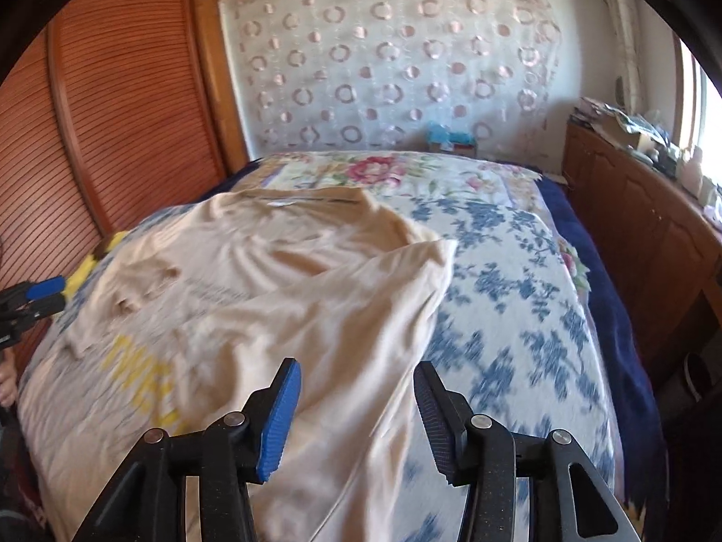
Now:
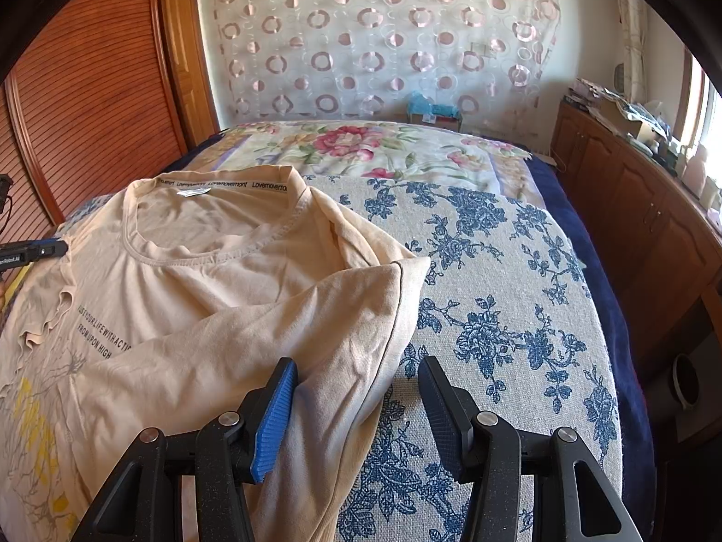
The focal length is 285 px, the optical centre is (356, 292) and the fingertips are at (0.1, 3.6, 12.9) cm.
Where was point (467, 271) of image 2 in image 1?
[479, 250]
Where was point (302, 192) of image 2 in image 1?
[372, 205]
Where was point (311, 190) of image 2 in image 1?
[378, 204]
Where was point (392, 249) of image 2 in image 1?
[434, 236]
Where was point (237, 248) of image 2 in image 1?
[331, 238]
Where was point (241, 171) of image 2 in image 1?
[318, 191]
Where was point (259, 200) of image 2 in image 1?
[337, 209]
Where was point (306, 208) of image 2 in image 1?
[376, 215]
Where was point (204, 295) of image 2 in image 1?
[316, 262]
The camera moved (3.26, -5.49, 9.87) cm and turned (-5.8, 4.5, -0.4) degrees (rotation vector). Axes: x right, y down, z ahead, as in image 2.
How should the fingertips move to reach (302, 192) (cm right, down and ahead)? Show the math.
Same point in image 1: (372, 205)
Lens distortion: too large to triangulate
Depth ≈ 19.0 cm
Right of the camera ≈ -3.8 cm
Down from the camera ≈ -7.0 cm
From the fingertips = (right, down, depth) − fingertips = (-3.8, -7.0, 19.0) − (0.1, 3.6, 12.9) = (-3.9, -10.6, 6.1) cm
Between the fingers? no
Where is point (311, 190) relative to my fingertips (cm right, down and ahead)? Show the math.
Same point in image 1: (378, 204)
Lens distortion: small
Corrected for the turn = (378, 204) rotated by (5.8, -4.5, 0.4) degrees = (357, 172)
Shift in x = 357 − 311 = 46 px
Pixels from centre = 357 − 356 = 1 px
Depth = (focal length × move right − pixels from centre × move ahead) ÷ shift = (285 × 3.26 − 1 × 9.87) ÷ 46 = (929.1 − 9.87) ÷ 46 = 919.23 ÷ 46 = 20.0 cm
Right of the camera ≈ -3.4 cm
Down from the camera ≈ -7.5 cm
From the fingertips = (right, down, depth) − fingertips = (-3.4, -7.5, 20.0) − (0.1, 3.6, 12.9) = (-3.5, -11.1, 7.1) cm
Between the fingers? no
